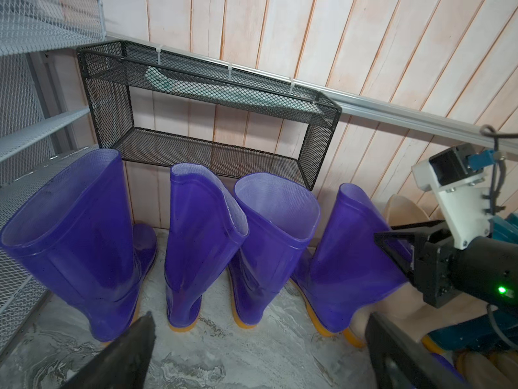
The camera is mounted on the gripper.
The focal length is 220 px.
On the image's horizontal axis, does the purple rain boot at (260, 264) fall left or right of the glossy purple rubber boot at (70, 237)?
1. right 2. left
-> 1
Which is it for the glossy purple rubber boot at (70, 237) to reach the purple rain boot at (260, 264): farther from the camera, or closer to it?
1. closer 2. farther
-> 2
